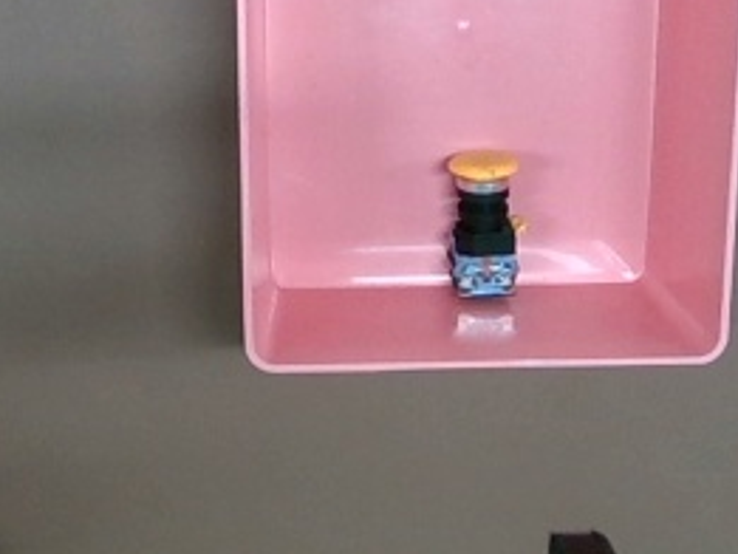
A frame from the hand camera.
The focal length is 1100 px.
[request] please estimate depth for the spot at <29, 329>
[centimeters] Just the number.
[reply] 65.1
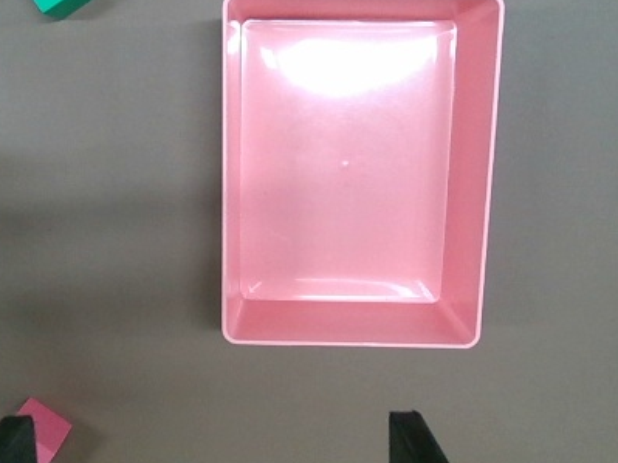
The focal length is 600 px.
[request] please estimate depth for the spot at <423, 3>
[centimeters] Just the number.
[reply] 54.1
